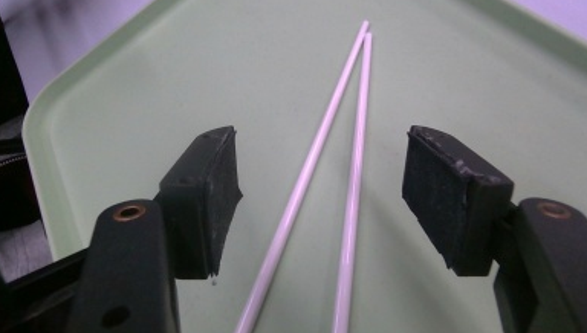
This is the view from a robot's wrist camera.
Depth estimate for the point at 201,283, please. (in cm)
16.5 centimetres
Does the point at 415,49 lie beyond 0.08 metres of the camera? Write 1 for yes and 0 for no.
1
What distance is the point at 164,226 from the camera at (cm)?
6.9 centimetres
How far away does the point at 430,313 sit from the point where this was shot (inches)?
5.0 inches
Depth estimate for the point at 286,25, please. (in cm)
21.0 centimetres
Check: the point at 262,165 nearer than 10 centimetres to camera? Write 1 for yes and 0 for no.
0
